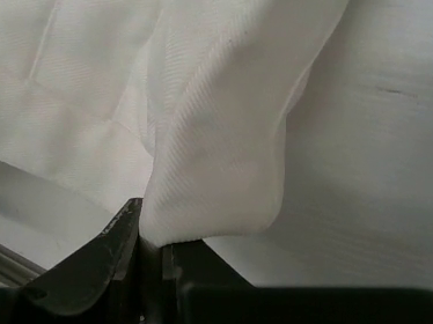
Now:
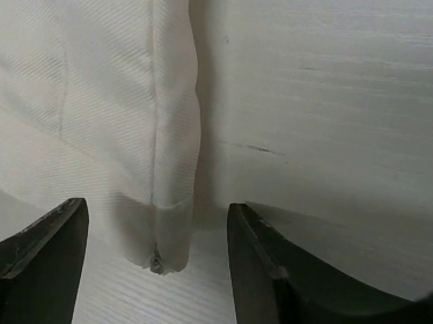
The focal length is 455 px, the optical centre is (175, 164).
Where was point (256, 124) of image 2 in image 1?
[393, 68]
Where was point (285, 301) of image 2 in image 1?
on the gripper
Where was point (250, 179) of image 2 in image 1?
[375, 124]
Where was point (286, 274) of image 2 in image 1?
on the gripper
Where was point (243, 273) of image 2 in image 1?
on the gripper
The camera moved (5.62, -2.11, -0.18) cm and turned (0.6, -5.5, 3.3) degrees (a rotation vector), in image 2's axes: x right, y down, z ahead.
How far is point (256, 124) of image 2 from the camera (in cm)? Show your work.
Same point in image 1: (393, 68)
Lens distortion: small
With the camera's turn undone = (393, 68) rotated by (-0.6, 5.5, -3.3) degrees = (443, 54)
Shift in x = 443 - 256 = 187 px
Pixels from centre = 443 - 175 = 268 px
Depth = (focal length * move right - pixels from centre * move ahead) / shift = (455 * 5.62 - 268 * (-0.18)) / 187 = (2557.1 - (-48.24)) / 187 = 2605.34 / 187 = 13.9 cm
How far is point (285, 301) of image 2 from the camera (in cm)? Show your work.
Same point in image 1: it moves with the camera, so can't triangulate
Estimated depth ~ 7.9 cm
